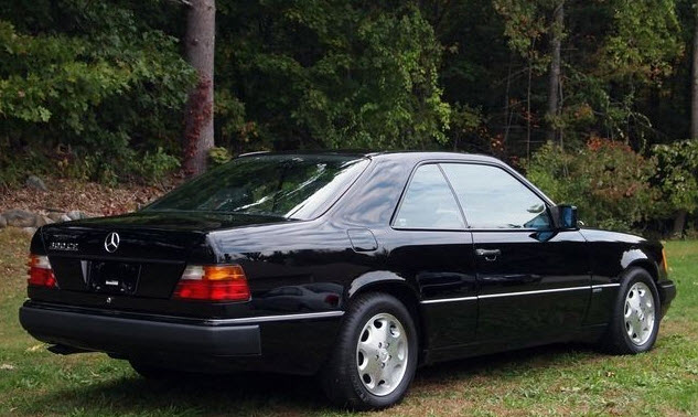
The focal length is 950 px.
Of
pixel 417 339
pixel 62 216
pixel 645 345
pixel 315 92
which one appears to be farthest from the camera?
pixel 315 92

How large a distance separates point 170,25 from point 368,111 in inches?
196

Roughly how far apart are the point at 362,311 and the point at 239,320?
0.81m

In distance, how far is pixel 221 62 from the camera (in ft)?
74.7

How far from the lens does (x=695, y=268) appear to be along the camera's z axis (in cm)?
1478

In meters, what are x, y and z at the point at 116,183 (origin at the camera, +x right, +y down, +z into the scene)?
(-4.27, -0.46, 17.47)

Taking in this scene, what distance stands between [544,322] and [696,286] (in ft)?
20.9

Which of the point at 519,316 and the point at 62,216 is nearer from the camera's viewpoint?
the point at 519,316

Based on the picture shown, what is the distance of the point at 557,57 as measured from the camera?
26453 mm

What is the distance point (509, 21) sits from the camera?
24984 millimetres

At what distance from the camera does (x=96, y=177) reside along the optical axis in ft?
57.4

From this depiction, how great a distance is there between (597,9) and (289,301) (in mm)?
24265

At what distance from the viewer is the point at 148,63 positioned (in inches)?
698

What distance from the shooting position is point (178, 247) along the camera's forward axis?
486 cm

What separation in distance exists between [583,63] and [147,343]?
2471 centimetres

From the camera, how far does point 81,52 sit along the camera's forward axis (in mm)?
16156

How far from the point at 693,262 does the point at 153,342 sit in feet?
43.8

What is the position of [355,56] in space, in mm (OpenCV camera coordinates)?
(162, -3722, 23359)

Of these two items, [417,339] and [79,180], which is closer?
[417,339]

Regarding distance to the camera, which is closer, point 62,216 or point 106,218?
point 106,218

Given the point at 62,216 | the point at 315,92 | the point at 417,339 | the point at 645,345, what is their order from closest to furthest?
the point at 417,339 < the point at 645,345 < the point at 62,216 < the point at 315,92

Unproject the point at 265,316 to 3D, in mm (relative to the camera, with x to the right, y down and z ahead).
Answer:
(-428, 549, 4855)

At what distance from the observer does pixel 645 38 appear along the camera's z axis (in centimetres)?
2609
